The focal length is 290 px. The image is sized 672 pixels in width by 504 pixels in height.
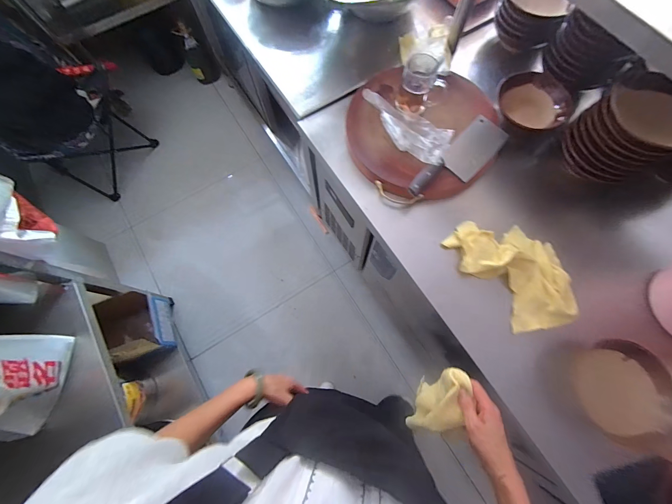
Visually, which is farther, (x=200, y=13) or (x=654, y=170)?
(x=200, y=13)

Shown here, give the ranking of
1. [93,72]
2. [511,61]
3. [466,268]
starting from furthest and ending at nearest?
[93,72] > [511,61] > [466,268]

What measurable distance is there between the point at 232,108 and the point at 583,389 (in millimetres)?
2216

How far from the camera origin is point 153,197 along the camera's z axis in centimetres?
183.0

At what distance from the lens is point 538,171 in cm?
85.7

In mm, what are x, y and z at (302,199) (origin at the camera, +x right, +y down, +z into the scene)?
(-198, -313, 1710)

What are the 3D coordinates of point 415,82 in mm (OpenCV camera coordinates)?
(191, -405, 691)

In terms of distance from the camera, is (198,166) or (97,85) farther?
(198,166)

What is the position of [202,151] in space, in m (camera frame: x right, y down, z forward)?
(-0.932, -0.703, 2.015)

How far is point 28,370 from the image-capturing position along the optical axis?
679 millimetres

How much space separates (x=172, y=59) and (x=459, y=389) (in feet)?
7.937

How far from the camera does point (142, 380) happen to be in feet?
4.029

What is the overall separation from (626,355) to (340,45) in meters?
1.111

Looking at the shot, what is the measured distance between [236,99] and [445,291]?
185.1 cm

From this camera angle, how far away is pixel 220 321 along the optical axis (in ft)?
5.050

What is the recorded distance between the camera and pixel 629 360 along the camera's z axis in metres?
0.586

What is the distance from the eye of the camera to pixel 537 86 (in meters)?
0.796

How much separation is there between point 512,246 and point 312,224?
3.882 feet

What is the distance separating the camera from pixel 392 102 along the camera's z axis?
776mm

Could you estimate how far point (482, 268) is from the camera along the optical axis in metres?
0.636

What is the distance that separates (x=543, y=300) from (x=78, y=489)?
2.572 ft

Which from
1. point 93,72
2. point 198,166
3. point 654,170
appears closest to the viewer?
point 654,170

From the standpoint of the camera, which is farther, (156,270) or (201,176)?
(201,176)
